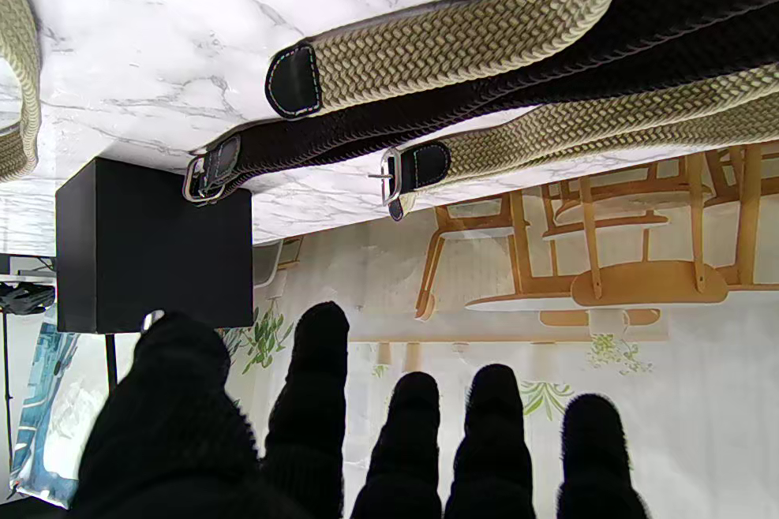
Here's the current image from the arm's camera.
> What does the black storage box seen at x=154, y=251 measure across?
4.9 in
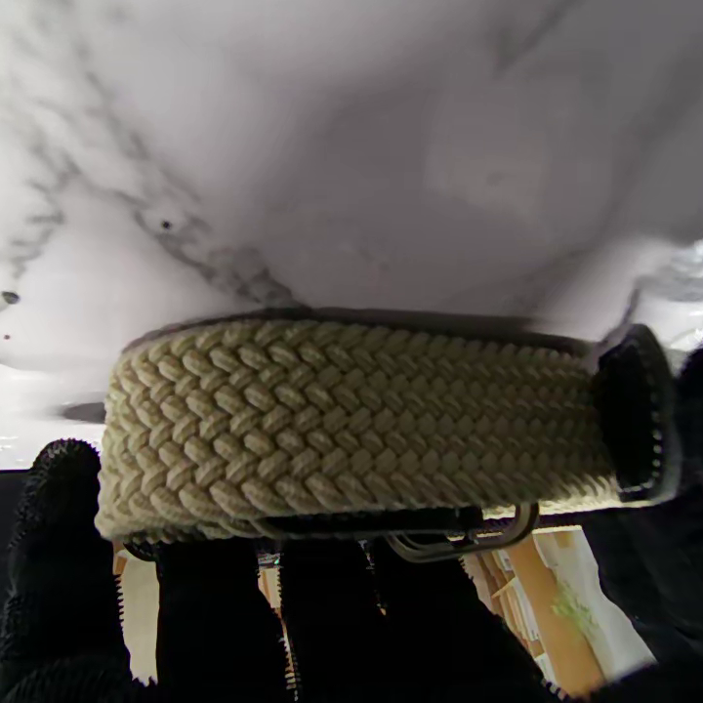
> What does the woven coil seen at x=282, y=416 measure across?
1.0 in
